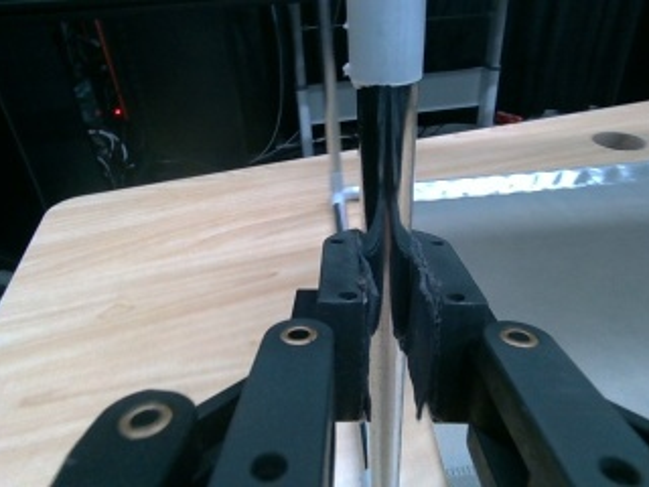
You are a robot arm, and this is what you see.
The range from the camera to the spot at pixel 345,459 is 19.0 centimeters.
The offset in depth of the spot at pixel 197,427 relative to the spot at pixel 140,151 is -166.4 centimeters.
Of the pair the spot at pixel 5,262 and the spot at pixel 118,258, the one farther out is the spot at pixel 5,262.
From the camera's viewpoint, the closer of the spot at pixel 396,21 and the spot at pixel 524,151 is the spot at pixel 396,21.
